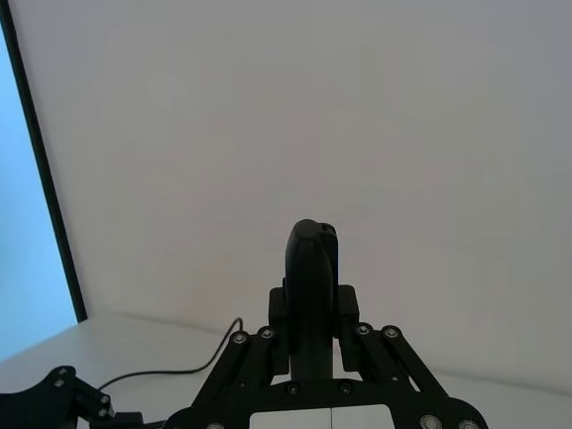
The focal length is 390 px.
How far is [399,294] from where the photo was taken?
1.763ft

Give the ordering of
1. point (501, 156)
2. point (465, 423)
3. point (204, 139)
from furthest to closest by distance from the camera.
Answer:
point (204, 139)
point (501, 156)
point (465, 423)

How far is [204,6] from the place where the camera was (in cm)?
58.6

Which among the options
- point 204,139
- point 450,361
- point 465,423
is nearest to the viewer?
point 465,423

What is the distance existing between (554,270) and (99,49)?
0.799 meters

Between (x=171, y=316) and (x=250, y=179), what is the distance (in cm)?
37.4

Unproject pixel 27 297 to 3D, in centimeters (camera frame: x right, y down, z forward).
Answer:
(-80.9, 26.1, 122.8)

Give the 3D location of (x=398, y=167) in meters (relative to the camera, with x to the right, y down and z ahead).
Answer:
(0.143, -0.060, 0.495)

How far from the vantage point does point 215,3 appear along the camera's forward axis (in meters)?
0.574

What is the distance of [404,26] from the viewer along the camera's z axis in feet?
1.489

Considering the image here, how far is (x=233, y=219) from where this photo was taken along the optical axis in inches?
25.73

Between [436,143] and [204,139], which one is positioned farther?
[204,139]

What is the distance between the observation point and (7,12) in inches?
32.40

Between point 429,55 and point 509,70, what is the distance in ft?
0.286

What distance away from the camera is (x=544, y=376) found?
0.470 meters

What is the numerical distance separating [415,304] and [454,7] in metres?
0.368

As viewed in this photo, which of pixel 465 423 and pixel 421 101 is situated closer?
pixel 465 423

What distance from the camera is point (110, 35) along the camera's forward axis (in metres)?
0.697

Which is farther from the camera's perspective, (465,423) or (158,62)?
(158,62)

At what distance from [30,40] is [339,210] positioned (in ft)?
2.439

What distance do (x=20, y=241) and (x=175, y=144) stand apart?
2.556 ft

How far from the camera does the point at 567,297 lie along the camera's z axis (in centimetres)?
43.9

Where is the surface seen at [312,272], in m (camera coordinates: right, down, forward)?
(0.010, 0.023, 0.150)
